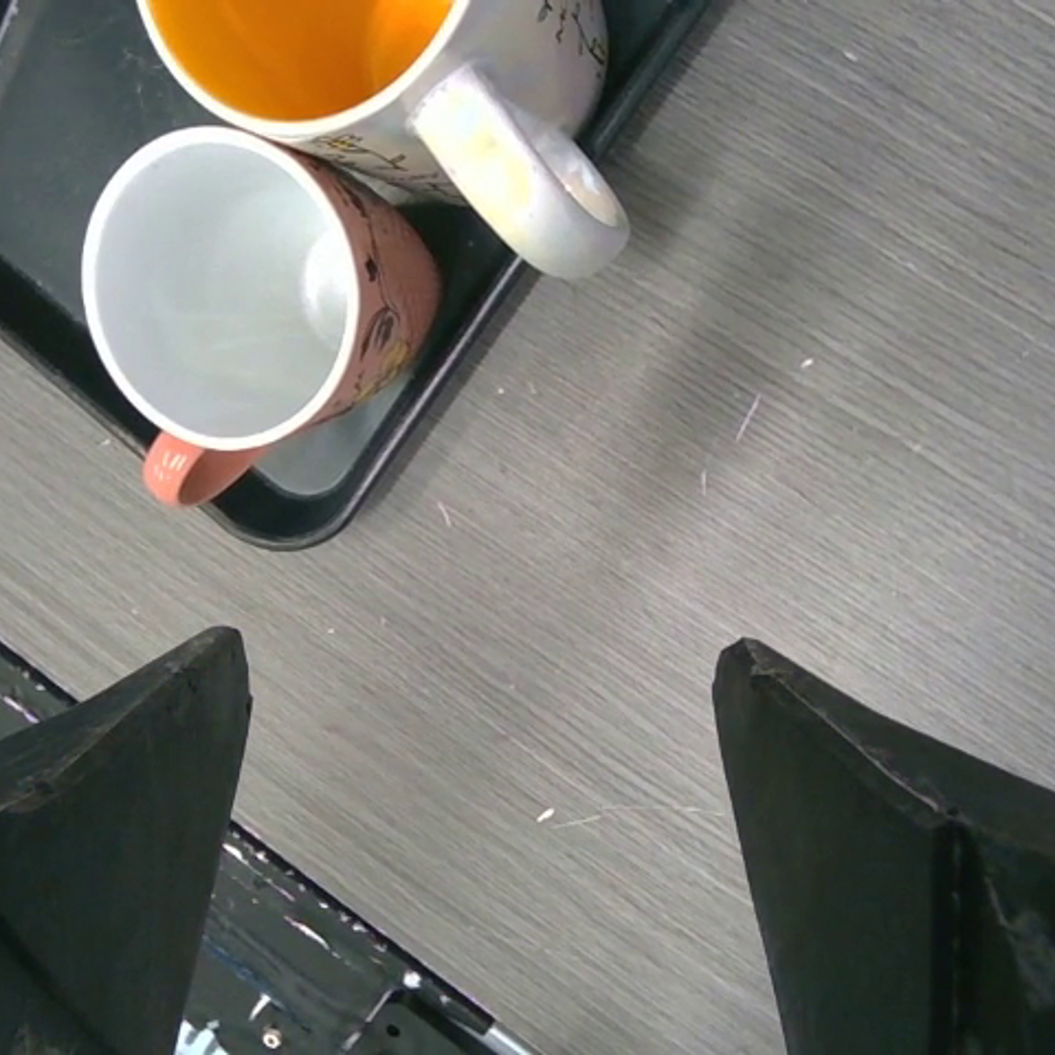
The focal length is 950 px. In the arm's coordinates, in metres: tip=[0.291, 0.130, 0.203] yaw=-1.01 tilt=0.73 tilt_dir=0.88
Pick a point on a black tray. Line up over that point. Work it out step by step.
Black tray: at (27, 97)
Where the gripper would land: (639, 490)
Error right in the image: about -0.239 m
Error up in the image: about 0.146 m
Image right, in the arm's axes = (cos(yaw), sin(yaw)) = (cos(-1.01), sin(-1.01)) = (0.532, -0.847)
Image up, in the arm's axes = (-sin(yaw), cos(yaw)) = (0.847, 0.532)
Move = error right * image right + error up * image up = -0.239 * (0.532, -0.847) + 0.146 * (0.847, 0.532) = (-0.003, 0.280) m
New position = tip + move = (0.291, 0.130) + (-0.003, 0.280) = (0.288, 0.410) m
Distance to move = sqrt((-0.003)^2 + 0.280^2) = 0.280 m
Lined up to begin with (within 0.02 m)? 0.280 >= 0.02, so no
